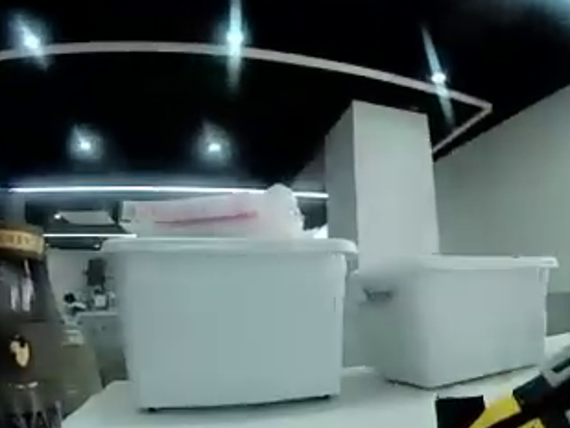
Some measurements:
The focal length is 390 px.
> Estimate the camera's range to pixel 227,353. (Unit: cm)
58.1 centimeters
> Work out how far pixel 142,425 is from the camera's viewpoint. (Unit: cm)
47.7 centimeters
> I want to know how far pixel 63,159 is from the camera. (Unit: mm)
4355 millimeters
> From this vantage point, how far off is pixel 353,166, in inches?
116.9 inches
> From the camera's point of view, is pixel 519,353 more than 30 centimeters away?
yep
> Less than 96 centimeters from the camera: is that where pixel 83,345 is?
nope
